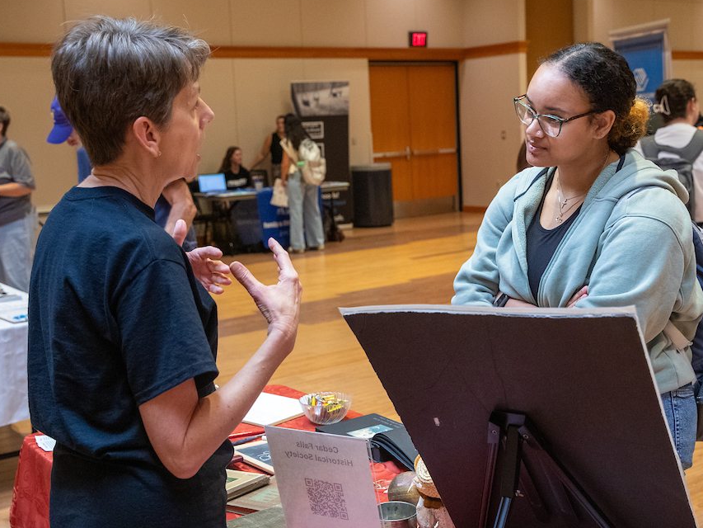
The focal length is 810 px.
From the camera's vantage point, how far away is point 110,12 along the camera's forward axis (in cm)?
1082

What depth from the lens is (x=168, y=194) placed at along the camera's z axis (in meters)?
2.69

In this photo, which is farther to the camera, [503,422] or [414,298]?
[414,298]

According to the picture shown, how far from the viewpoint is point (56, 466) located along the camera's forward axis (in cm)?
113

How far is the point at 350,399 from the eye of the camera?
2.11 meters

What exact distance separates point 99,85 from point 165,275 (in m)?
0.25

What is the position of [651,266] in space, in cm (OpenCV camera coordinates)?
(50, 0, 132)

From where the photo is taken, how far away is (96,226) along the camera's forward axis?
3.30ft

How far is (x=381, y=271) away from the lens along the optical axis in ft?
26.9

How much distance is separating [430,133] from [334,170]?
106 inches

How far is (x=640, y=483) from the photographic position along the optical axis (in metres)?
0.98

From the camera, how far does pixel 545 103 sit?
1461mm

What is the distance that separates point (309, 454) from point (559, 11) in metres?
12.9

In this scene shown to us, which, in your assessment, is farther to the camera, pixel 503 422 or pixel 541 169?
pixel 541 169

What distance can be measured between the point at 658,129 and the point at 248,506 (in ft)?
10.5

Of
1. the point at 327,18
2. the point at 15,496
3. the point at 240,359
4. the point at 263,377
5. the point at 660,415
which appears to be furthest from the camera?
the point at 327,18

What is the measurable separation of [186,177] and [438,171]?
12.9m

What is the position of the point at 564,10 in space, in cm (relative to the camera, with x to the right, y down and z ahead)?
(347, -412, 1294)

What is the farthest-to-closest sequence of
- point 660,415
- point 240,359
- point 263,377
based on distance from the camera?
point 240,359
point 263,377
point 660,415

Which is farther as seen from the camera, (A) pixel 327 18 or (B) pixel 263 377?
(A) pixel 327 18

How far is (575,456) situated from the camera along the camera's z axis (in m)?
1.01

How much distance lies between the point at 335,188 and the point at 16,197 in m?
5.56

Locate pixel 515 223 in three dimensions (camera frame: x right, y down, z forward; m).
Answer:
(0.32, -0.08, 1.58)
